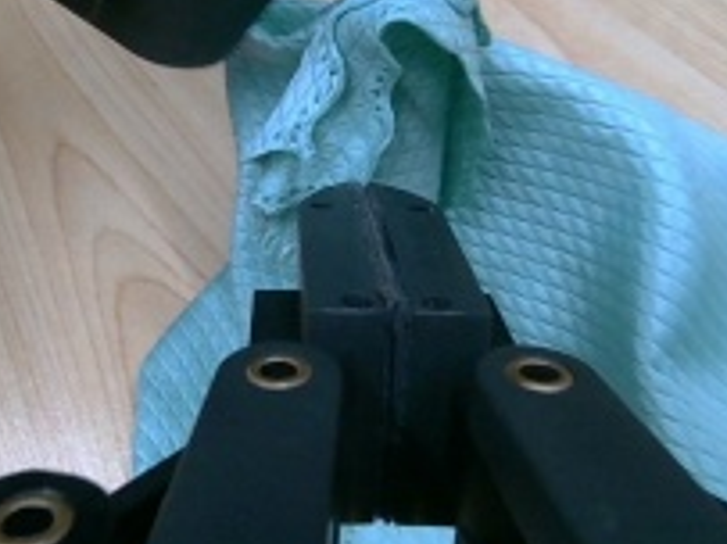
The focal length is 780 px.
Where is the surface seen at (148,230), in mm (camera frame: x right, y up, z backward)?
(-47, 9, -167)

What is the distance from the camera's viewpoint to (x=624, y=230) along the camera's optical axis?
13.3cm

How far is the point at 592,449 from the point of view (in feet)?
0.21

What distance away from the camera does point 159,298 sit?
15.8cm

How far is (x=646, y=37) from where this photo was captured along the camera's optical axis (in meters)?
0.18

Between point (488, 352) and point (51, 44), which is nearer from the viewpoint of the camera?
point (488, 352)

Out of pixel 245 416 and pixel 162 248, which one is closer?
pixel 245 416

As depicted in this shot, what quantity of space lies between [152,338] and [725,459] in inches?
3.99

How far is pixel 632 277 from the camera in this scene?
13.4 centimetres

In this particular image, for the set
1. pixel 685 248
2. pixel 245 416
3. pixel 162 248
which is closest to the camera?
pixel 245 416

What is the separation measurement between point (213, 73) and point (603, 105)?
100 millimetres

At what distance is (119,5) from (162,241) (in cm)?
6.9

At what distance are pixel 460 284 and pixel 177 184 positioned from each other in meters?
0.11

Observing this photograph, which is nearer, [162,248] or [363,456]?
[363,456]

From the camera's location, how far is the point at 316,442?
0.205 feet

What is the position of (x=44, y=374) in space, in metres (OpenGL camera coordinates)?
(-0.063, -0.020, -0.150)

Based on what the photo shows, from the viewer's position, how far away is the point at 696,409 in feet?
0.44

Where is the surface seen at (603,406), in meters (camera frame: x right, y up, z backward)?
(0.021, -0.012, -0.070)

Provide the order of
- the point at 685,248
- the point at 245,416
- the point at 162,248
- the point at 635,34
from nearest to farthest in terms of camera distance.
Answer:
1. the point at 245,416
2. the point at 685,248
3. the point at 162,248
4. the point at 635,34

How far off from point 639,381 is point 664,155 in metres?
0.04

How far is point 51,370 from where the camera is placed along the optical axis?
0.15m

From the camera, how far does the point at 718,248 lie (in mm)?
136
